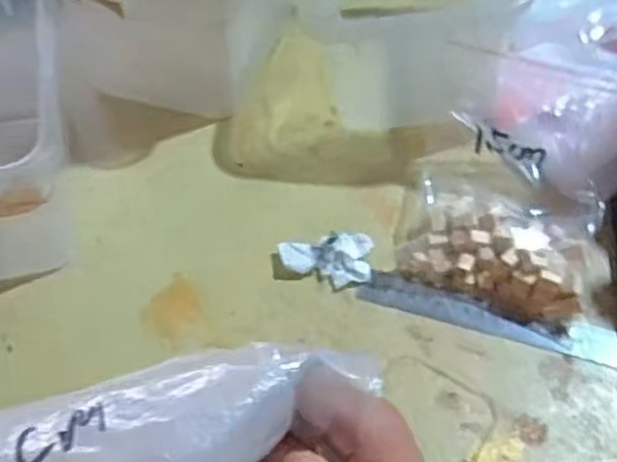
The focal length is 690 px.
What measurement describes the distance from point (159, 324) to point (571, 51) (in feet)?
1.44

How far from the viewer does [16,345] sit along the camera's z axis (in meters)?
0.48

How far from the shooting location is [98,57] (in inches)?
24.13

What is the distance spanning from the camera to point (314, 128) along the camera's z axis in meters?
0.63

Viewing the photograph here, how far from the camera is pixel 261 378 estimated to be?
291 millimetres

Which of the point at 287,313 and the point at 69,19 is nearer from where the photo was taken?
the point at 287,313

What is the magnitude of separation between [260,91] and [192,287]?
222 millimetres

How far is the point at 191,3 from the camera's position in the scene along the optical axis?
21.26 inches

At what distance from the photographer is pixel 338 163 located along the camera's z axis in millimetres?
598

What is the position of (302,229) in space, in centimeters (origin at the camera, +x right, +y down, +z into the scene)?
(-0.5, -0.1, 55.3)

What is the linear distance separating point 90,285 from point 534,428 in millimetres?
329

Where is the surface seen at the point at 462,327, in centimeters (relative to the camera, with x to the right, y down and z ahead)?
(11.1, 7.0, 49.5)

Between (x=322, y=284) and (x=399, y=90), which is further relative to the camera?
(x=399, y=90)

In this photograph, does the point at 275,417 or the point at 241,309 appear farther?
the point at 241,309

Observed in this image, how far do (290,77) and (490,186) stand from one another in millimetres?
215

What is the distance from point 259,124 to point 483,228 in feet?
0.74

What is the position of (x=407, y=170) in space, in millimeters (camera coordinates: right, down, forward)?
(83, -51, 583)

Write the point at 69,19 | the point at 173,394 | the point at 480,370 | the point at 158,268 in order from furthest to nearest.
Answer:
1. the point at 69,19
2. the point at 158,268
3. the point at 480,370
4. the point at 173,394

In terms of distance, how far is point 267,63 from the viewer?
0.66 m

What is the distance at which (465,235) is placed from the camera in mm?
515

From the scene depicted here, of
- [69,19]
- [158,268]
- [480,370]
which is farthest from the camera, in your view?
[69,19]

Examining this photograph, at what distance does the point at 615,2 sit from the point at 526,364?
1.257ft

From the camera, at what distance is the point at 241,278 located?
1.701ft
